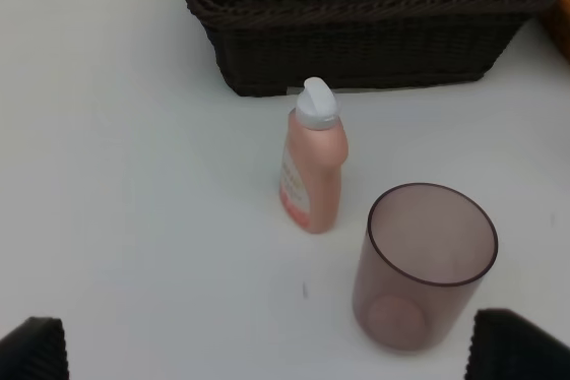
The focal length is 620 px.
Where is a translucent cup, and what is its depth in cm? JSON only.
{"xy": [424, 265], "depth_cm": 40.5}
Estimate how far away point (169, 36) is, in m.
0.62
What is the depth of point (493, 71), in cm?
58.4
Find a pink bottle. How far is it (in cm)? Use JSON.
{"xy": [314, 170], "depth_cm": 41.5}
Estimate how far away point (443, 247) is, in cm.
38.9
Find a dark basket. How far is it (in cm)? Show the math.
Pixel: (357, 38)
Edge pixels: (196, 16), (530, 16)
Apparent size = 530 − 196 = 334 px
Actual size ≈ 25.9 cm
Depth = focal length × actual size ÷ apparent size = 620 × 25.9 ÷ 334 = 48.1 cm
